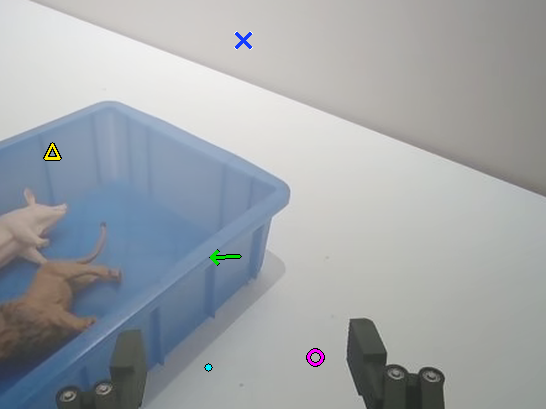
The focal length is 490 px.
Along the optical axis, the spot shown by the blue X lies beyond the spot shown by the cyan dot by 314 millimeters.
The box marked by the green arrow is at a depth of 261 millimeters.
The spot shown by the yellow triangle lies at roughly 344 millimeters from the camera.
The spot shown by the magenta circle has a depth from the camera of 300 millimeters.
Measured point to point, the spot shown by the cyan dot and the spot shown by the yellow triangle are 193 millimeters apart.
